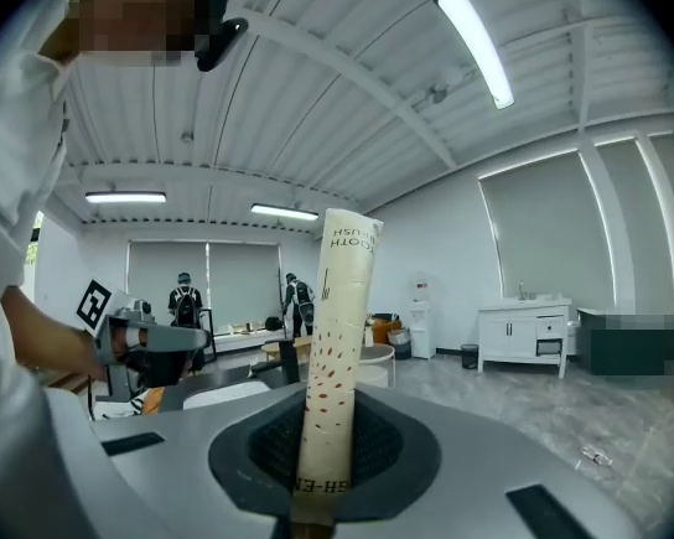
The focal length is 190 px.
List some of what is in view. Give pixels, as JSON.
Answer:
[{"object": "box", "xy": [332, 341]}]

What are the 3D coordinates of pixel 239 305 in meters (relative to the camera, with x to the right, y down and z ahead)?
(-2.306, 0.825, 4.035)

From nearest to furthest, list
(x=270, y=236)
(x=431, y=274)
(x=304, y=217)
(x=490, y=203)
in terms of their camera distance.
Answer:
1. (x=490, y=203)
2. (x=431, y=274)
3. (x=304, y=217)
4. (x=270, y=236)

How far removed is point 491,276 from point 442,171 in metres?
1.679

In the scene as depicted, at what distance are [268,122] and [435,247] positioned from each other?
111.59 inches

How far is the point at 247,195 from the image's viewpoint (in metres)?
3.002

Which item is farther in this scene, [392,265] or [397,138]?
[392,265]

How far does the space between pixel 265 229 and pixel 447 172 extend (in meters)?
4.095

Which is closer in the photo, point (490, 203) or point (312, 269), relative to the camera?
point (490, 203)

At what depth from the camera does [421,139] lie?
209.4 centimetres

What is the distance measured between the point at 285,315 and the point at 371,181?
3.552 metres

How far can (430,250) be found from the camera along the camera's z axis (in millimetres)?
2889

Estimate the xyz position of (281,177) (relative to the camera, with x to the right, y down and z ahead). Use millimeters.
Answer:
(-830, -1421, 2681)

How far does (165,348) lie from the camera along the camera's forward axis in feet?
0.527

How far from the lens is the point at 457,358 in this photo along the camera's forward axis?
7.522ft

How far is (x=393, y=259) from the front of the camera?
3.433m

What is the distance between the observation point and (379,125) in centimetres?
185.6

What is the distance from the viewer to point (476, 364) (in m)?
1.895
